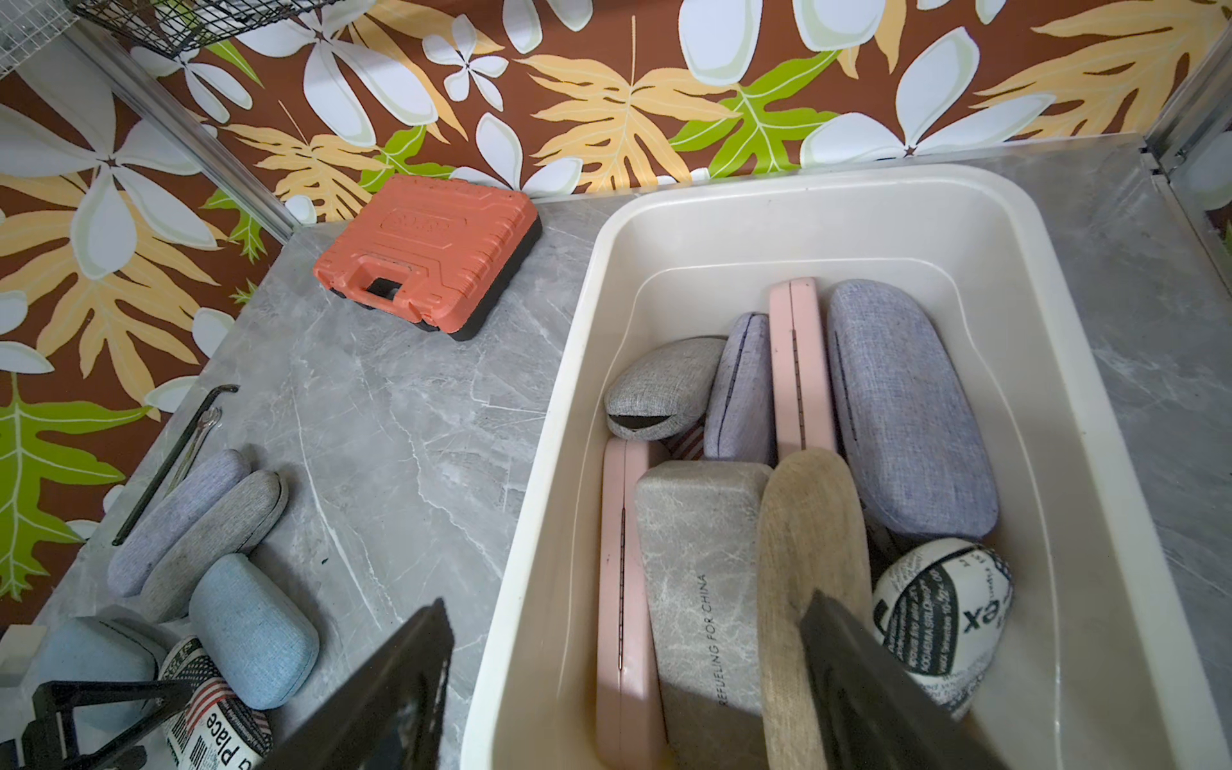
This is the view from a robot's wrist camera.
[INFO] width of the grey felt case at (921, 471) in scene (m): 0.07
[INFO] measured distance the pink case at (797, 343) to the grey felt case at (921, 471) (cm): 9
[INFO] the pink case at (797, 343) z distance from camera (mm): 266
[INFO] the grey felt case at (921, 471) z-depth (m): 0.20
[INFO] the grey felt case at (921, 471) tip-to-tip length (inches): 6
